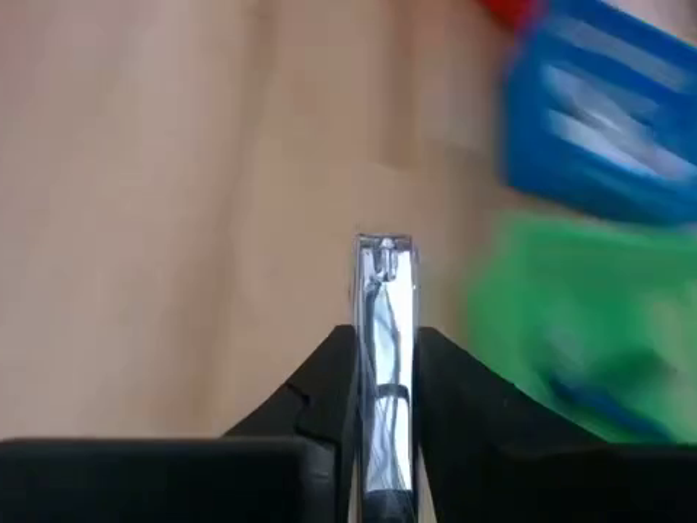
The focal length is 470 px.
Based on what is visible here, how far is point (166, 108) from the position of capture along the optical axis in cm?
21.5

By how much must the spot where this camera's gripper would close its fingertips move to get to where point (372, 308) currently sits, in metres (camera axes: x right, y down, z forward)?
(-0.005, -0.010, -0.015)

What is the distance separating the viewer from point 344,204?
228 mm

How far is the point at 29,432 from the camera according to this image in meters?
0.16

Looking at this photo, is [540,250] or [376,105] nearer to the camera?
[540,250]

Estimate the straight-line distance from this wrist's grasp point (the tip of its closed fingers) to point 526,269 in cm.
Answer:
10.0

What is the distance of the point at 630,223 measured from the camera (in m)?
0.26

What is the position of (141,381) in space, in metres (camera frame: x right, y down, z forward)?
(-0.078, 0.045, 0.175)

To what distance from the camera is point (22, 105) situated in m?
0.19

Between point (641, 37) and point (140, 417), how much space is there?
12.67 inches

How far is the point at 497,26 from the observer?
12.19 inches

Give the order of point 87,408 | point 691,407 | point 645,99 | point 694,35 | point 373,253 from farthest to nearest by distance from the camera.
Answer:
point 694,35 → point 645,99 → point 691,407 → point 87,408 → point 373,253

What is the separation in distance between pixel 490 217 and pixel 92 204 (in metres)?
0.19

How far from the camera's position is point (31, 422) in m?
0.16

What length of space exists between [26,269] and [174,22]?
0.14 meters

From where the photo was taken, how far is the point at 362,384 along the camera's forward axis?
0.09m

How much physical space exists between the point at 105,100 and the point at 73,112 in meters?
0.01

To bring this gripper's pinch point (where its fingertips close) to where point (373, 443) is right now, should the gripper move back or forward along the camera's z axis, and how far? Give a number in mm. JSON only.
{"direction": "back", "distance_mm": 26}

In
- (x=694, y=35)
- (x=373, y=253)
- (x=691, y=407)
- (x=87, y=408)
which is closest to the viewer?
(x=373, y=253)

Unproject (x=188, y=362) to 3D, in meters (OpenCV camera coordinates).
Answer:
(-0.063, 0.039, 0.183)

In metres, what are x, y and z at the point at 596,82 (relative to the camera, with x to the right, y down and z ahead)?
(0.155, -0.112, 0.293)

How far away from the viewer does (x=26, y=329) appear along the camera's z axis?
0.553 feet

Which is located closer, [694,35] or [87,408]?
[87,408]

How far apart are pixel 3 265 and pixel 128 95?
9.0cm

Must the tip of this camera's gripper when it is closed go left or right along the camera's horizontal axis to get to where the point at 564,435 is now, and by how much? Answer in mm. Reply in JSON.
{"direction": "right", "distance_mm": 17}

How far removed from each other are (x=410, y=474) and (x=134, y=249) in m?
0.15
